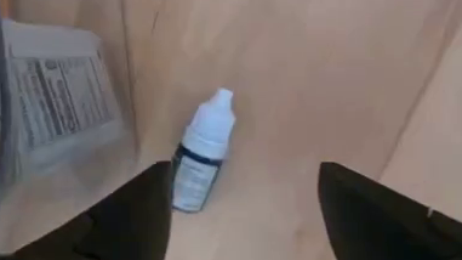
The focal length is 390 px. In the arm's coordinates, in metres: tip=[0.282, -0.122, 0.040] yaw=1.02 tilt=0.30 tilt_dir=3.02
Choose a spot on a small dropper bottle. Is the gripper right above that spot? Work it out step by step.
Small dropper bottle: at (201, 151)
Going straight down, the gripper lands at: (254, 150)
Error right in the image ≈ -0.019 m
Error up in the image ≈ 0.001 m
Image right, in the arm's axes = (cos(yaw), sin(yaw)) = (cos(1.02), sin(1.02)) = (0.523, 0.852)
Image up, in the arm's axes = (-sin(yaw), cos(yaw)) = (-0.852, 0.523)
Move = error right * image right + error up * image up = -0.019 * (0.523, 0.852) + 0.001 * (-0.852, 0.523) = (-0.011, -0.016) m
New position = tip + move = (0.282, -0.122) + (-0.011, -0.016) = (0.271, -0.138) m
Length of the move = sqrt((-0.011)^2 + (-0.016)^2) = 0.019 m
Lined up (within 0.02 m)? 0.019 < 0.02, so yes
